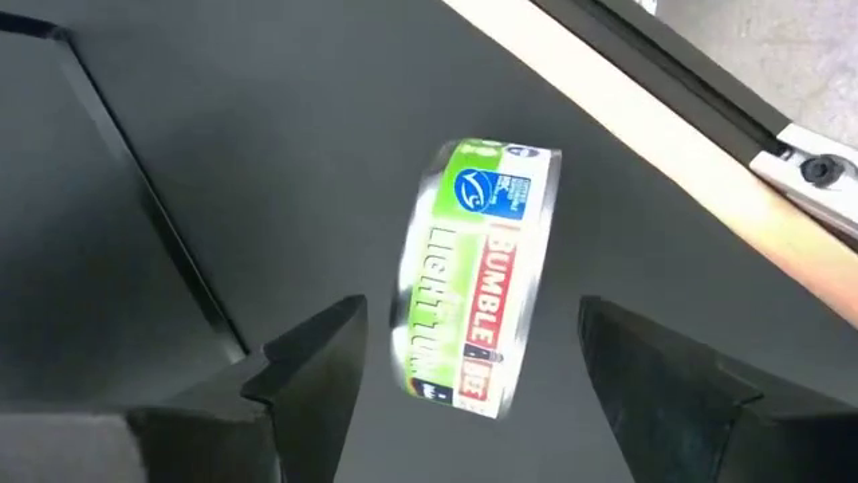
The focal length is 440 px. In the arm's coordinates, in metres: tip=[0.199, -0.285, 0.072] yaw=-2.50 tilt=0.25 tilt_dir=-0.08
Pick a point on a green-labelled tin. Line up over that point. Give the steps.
Green-labelled tin: pixel (476, 274)
Spot straight below the gripper: (473, 321)
Offset right in the picture ≈ 0.001 m
Offset up in the picture ≈ 0.013 m
Picture right, in the arm's axes = (cos(yaw), sin(yaw)) = (cos(-2.50), sin(-2.50)) = (-0.801, -0.598)
Picture up, in the arm's axes = (-sin(yaw), cos(yaw)) = (0.598, -0.801)
Move = offset right × picture right + offset up × picture up = 0.001 × (-0.801, -0.598) + 0.013 × (0.598, -0.801) = (0.007, -0.011) m
Goal = tip + move = (0.199, -0.285) + (0.007, -0.011) = (0.206, -0.296) m
Distance to move = √(0.007² + (-0.011)²) = 0.013 m
Already lined up (within 0.02 m)? 0.013 < 0.02, so yes
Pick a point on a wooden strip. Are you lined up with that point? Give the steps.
Wooden strip: pixel (697, 148)
Spot straight below the gripper: (473, 321)
Offset right in the picture ≈ 0.076 m
Offset up in the picture ≈ 0.045 m
Picture right, in the arm's axes = (cos(yaw), sin(yaw)) = (cos(-2.50), sin(-2.50)) = (-0.801, -0.598)
Picture up, in the arm's axes = (-sin(yaw), cos(yaw)) = (0.598, -0.801)
Move = offset right × picture right + offset up × picture up = 0.076 × (-0.801, -0.598) + 0.045 × (0.598, -0.801) = (-0.034, -0.081) m
Goal = tip + move = (0.199, -0.285) + (-0.034, -0.081) = (0.165, -0.366) m
Distance to move = √((-0.034)² + (-0.081)²) = 0.088 m
Lined up (within 0.02 m)? 0.088 ≥ 0.02, so no
